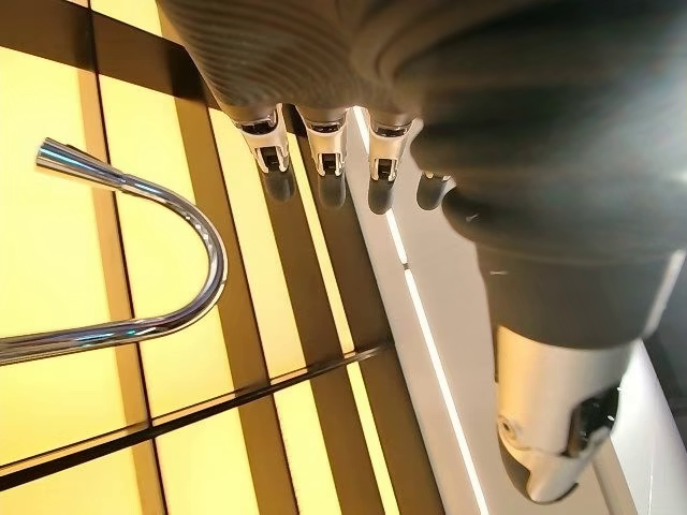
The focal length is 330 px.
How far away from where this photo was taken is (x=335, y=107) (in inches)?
3.48

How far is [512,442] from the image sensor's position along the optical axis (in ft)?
0.32

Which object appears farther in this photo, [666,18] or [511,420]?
[511,420]

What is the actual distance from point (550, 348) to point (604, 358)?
0.035 ft

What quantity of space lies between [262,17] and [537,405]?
106 mm

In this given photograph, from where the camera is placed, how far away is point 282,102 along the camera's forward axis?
0.09 metres

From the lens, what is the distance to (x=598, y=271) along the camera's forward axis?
61 mm

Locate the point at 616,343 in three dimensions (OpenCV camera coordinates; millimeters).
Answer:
(55, 14, 69)

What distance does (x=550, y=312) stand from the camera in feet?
0.23

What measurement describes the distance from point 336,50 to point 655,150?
0.05 meters

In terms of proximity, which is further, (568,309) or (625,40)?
(568,309)

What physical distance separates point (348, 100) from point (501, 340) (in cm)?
7.0

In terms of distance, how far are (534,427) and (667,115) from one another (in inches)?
3.03

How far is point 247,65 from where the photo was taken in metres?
0.07

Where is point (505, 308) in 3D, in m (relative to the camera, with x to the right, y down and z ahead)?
(0.035, 0.007, 0.077)

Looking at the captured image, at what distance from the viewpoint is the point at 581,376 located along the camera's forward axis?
0.251ft

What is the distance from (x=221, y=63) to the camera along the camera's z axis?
0.250 ft

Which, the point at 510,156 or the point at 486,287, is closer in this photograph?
the point at 510,156

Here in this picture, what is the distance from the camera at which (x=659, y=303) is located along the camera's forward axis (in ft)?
0.20

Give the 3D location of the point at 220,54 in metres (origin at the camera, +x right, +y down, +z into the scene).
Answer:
(-0.028, -0.048, 0.073)

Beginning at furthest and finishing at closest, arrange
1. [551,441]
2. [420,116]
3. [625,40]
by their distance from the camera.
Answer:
1. [551,441]
2. [420,116]
3. [625,40]

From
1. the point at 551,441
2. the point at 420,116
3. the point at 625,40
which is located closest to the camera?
the point at 625,40

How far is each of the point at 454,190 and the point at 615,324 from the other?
4.1cm
